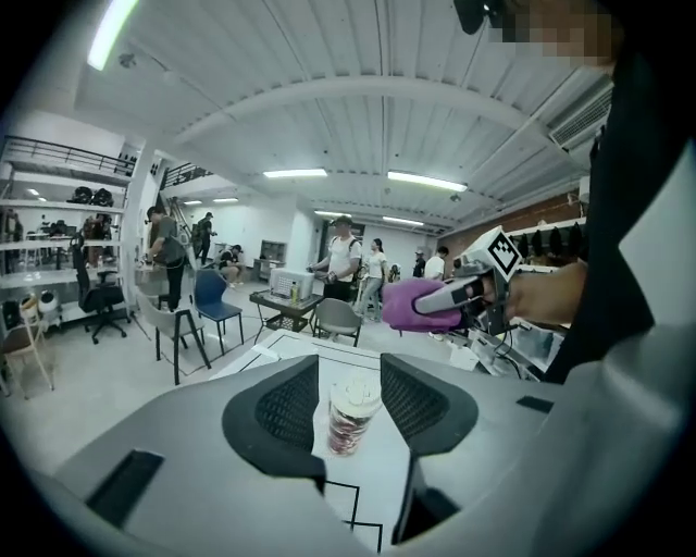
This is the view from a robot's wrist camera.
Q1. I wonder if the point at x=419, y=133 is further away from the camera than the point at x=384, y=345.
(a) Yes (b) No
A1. b

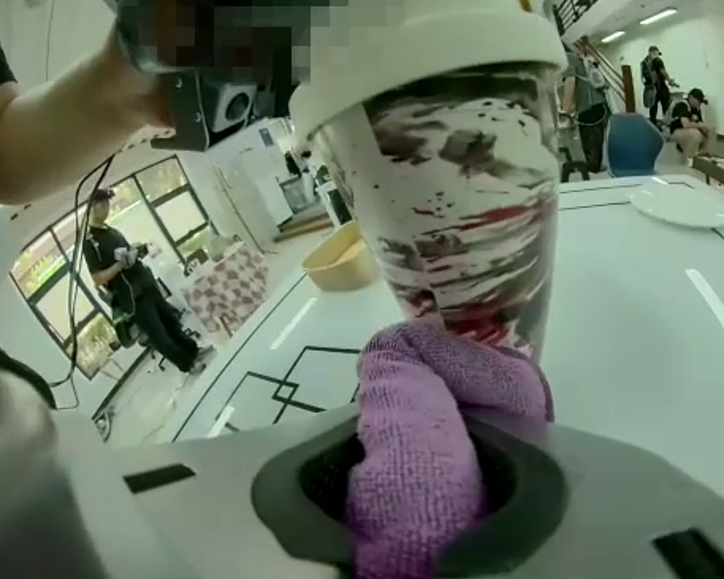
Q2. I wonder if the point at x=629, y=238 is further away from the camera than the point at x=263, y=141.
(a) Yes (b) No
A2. b

